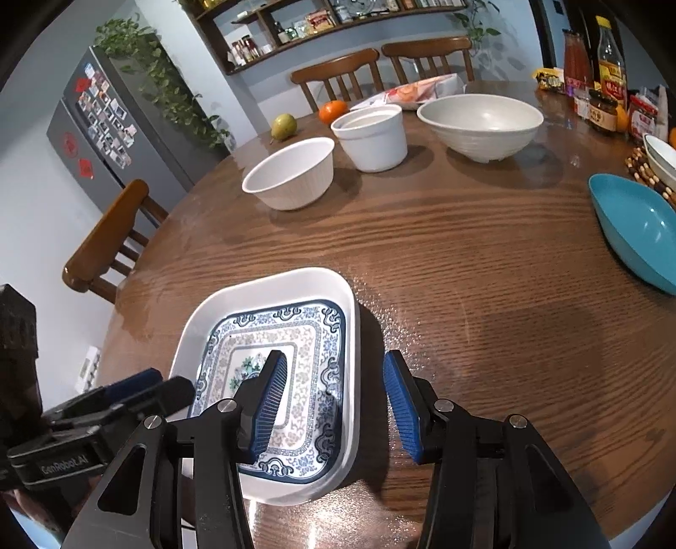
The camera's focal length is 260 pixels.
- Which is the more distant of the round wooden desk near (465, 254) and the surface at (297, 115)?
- the surface at (297, 115)
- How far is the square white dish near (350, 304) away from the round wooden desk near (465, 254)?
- approx. 94 millimeters
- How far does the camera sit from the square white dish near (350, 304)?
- approx. 142 millimeters
